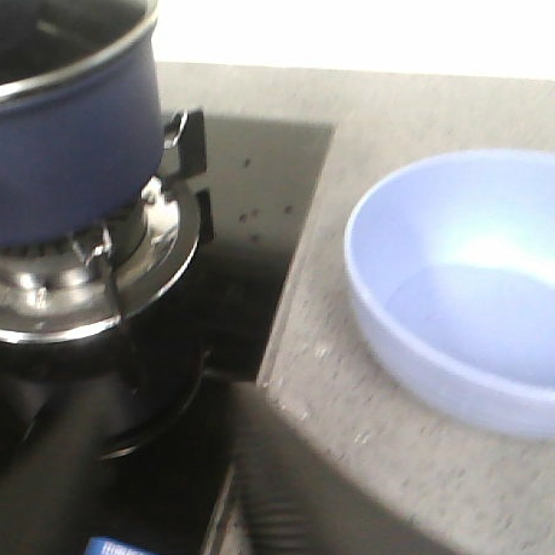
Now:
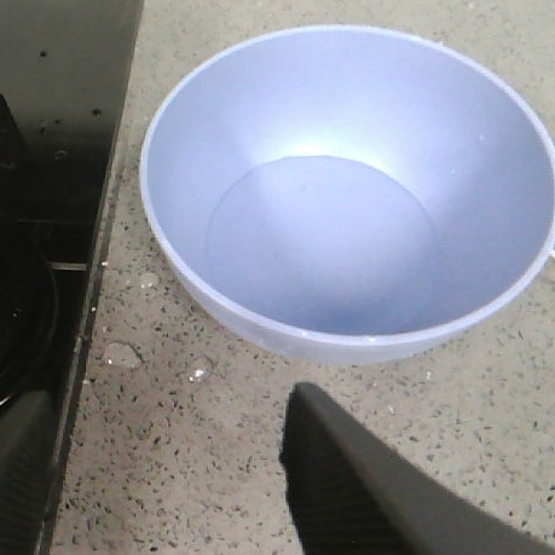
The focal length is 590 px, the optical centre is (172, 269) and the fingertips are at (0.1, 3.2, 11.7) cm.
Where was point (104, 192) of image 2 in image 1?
[289, 270]
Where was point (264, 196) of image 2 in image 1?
[437, 292]
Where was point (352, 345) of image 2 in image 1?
[536, 399]
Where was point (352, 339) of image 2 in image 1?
[535, 392]
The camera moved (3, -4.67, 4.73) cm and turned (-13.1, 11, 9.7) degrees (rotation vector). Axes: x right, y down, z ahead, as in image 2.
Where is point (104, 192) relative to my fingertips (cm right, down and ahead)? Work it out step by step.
Same point in image 1: (289, 270)
Lens distortion: small
Corrected for the turn = (289, 270) rotated by (13.1, -11, -9.7) degrees = (163, 124)
Parallax in y = 124 - 192 = -68 px
Pixels from centre = 124 - 269 = -145 px
Depth = (focal length * move down - pixels from centre * move ahead) / parallax = (590 * (-4.67) - (-145) * 4.73) / (-68) = (-2755.3 - (-685.85)) / (-68) = -2069.45 / (-68) = 30.4 cm
Right of the camera = (x - centre x) * depth / focal length = (104 - 172) * 30.4 / 590 = -3.5 cm
Down from the camera = (y - centre y) * depth / focal length = (192 - 269) * 30.4 / 590 = -4.0 cm
From the fingertips = (right, down, depth) - fingertips = (-3.5, -4.0, 30.4) - (0.1, 3.2, 11.7) = (-3.6, -7.2, 18.7) cm
Between the fingers? no
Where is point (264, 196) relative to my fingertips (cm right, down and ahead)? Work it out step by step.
Same point in image 1: (437, 292)
Lens distortion: small
Corrected for the turn = (437, 292) rotated by (13.1, -11, -9.7) degrees = (304, 125)
Parallax in y = 125 - 196 = -71 px
Pixels from centre = 125 - 269 = -144 px
Depth = (focal length * move down - pixels from centre * move ahead) / parallax = (590 * (-4.67) - (-144) * 4.73) / (-71) = (-2755.3 - (-681.12)) / (-71) = -2074.18 / (-71) = 29.2 cm
Right of the camera = (x - centre x) * depth / focal length = (264 - 172) * 29.2 / 590 = 4.6 cm
Down from the camera = (y - centre y) * depth / focal length = (196 - 269) * 29.2 / 590 = -3.6 cm
From the fingertips = (right, down, depth) - fingertips = (4.6, -3.6, 29.2) - (0.1, 3.2, 11.7) = (4.5, -6.8, 17.5) cm
Between the fingers? no
